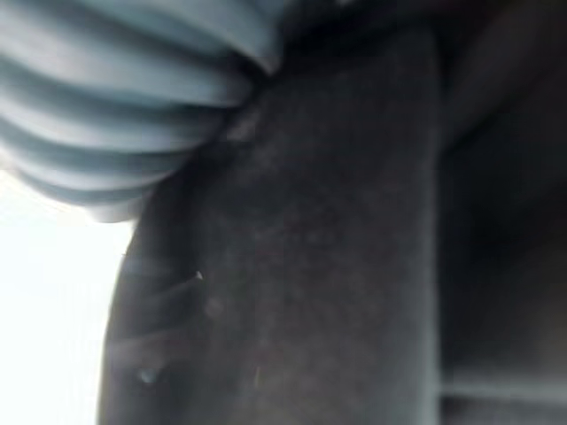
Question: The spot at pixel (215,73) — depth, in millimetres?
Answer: 60 mm

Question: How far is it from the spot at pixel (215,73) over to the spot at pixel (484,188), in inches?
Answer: 2.5 in

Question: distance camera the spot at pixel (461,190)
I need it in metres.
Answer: 0.066 m

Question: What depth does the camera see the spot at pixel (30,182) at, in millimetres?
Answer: 63 mm

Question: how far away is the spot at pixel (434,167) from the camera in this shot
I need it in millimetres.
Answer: 61 mm

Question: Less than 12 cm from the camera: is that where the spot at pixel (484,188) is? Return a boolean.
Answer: True

